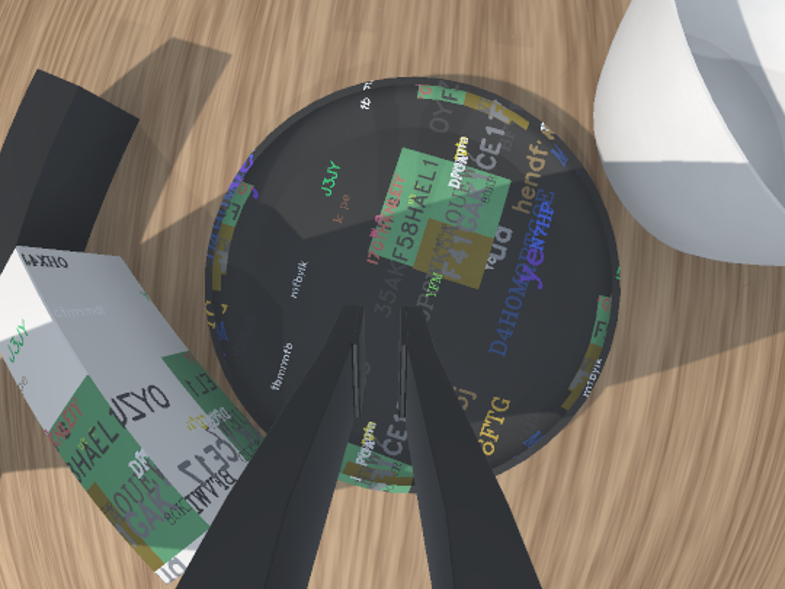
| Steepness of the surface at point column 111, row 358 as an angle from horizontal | 90 deg |
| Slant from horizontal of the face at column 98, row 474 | 0 deg |
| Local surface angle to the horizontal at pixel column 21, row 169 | 0 deg |
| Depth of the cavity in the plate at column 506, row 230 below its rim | 1.3 cm |
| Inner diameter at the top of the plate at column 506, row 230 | 17.2 cm |
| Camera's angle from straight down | 6 deg |
